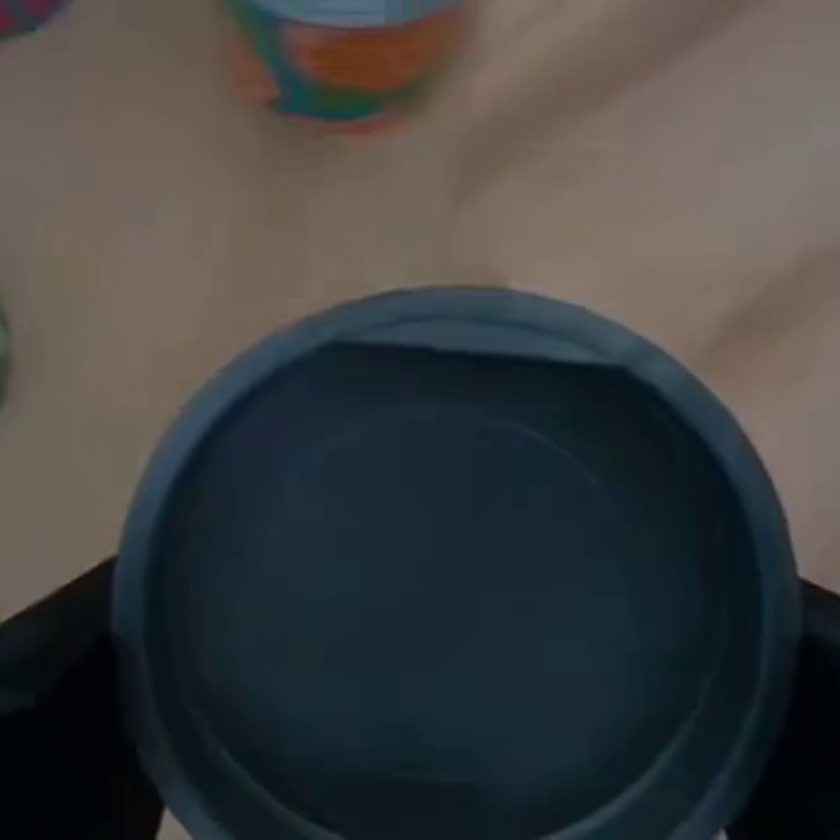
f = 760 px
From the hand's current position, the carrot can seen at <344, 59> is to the left.
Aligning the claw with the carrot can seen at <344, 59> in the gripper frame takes 15 millimetres left and 73 millimetres up.
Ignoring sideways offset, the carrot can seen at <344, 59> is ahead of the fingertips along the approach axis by 67 millimetres.
